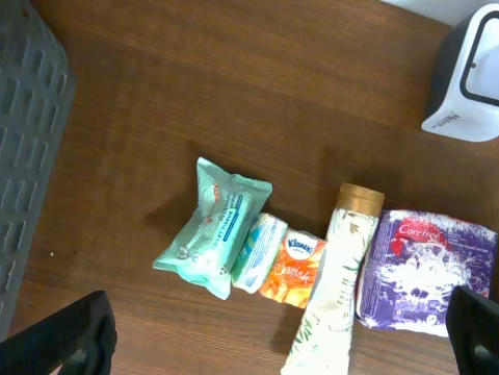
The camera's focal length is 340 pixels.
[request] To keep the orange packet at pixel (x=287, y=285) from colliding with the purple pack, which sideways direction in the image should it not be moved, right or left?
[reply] right
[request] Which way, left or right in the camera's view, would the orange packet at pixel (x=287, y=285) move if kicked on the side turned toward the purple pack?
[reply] left
